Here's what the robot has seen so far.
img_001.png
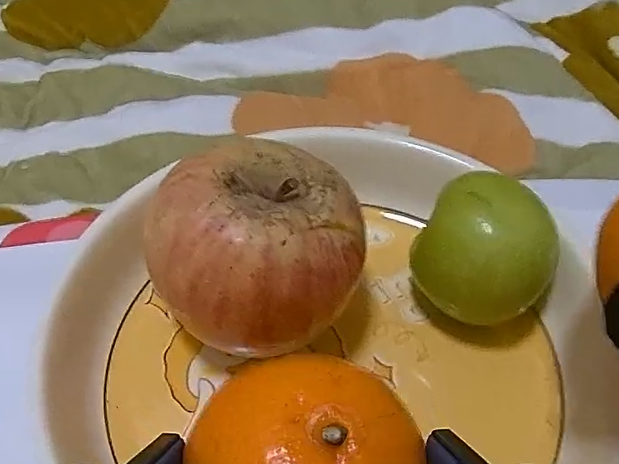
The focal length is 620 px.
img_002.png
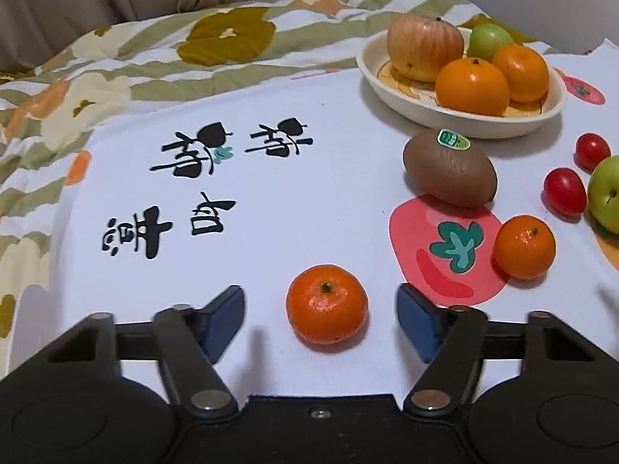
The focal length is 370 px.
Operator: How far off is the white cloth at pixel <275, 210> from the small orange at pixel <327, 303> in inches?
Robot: They're about 3.7 inches apart.
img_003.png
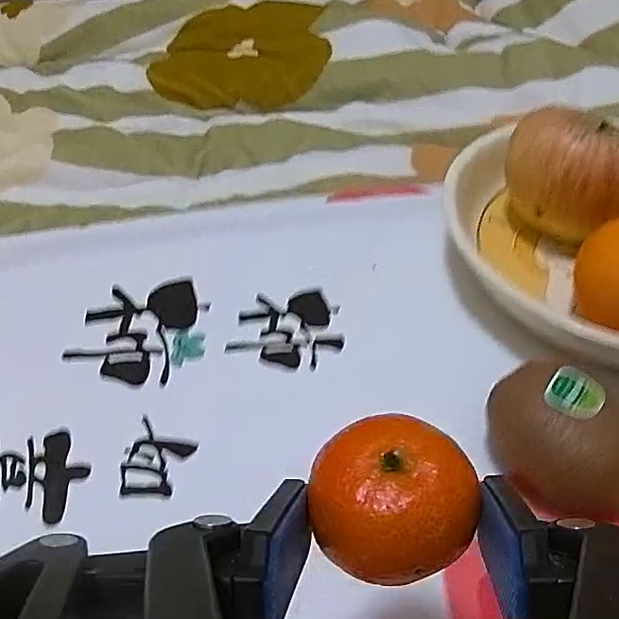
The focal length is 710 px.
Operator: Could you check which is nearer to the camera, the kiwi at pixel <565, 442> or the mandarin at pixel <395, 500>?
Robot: The mandarin sits closer.
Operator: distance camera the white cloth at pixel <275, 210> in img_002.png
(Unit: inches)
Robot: Looks like 9.5 inches.
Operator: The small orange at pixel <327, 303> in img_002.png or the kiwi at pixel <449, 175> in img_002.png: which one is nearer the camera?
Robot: The small orange is closer to the camera.
